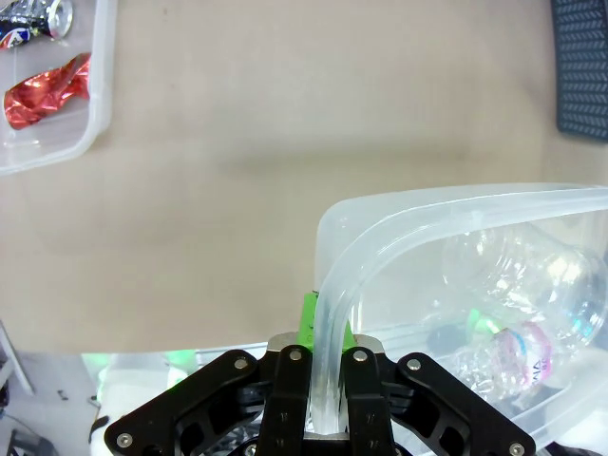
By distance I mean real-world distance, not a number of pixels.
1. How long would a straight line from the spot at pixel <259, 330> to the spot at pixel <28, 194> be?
0.357 m.
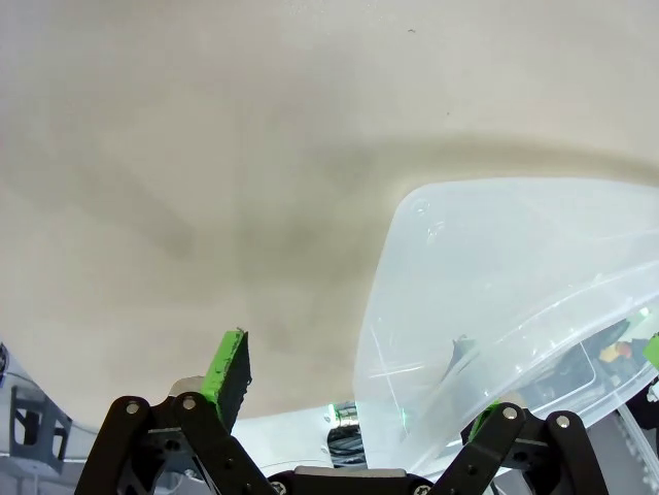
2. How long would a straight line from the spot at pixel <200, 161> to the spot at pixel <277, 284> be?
0.075 m.
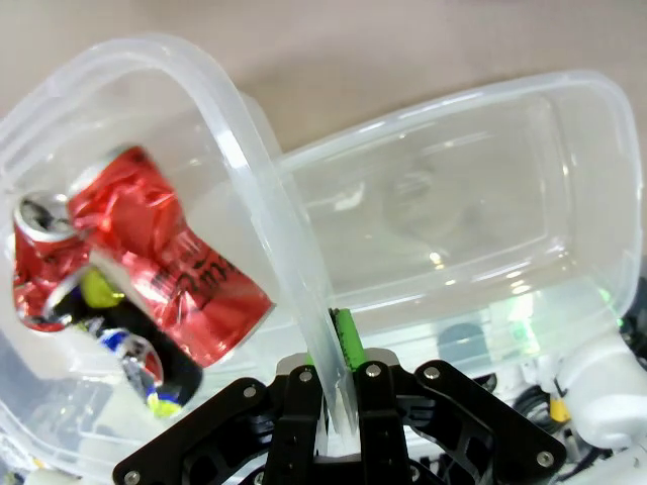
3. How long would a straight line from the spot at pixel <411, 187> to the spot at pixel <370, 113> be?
0.073 m.
